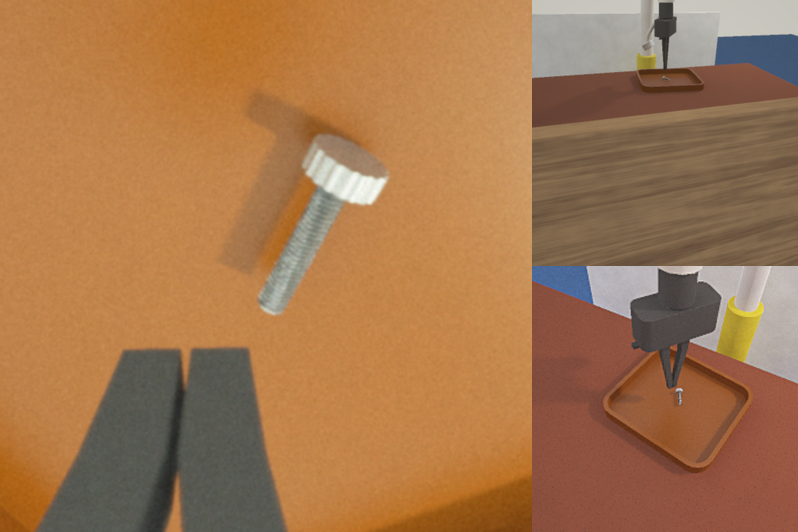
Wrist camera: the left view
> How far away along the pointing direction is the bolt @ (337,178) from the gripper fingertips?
~35mm
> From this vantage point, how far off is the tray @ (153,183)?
~130mm
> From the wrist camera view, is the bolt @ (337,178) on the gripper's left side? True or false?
False
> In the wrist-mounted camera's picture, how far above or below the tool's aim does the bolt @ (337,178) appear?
12mm up
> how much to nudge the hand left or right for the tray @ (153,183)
10mm left
